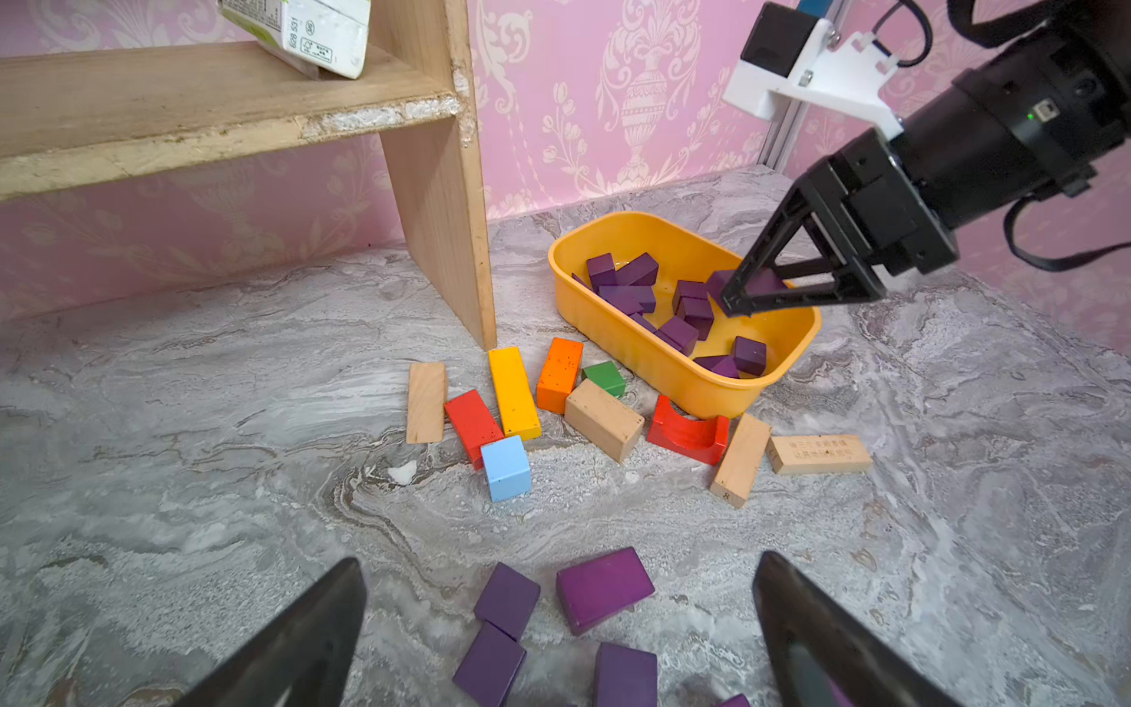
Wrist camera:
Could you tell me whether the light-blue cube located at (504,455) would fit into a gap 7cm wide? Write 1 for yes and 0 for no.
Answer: 1
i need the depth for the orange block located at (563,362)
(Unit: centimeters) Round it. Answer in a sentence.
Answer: The orange block located at (563,362) has a depth from the camera of 35cm.
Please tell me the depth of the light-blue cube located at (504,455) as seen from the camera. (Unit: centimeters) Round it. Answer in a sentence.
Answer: The camera depth at the light-blue cube located at (504,455) is 29cm.
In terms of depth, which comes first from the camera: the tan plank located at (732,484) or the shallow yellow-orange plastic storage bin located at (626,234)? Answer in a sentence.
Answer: The tan plank located at (732,484) and the shallow yellow-orange plastic storage bin located at (626,234) differ in depth, and the closer of them is the tan plank.
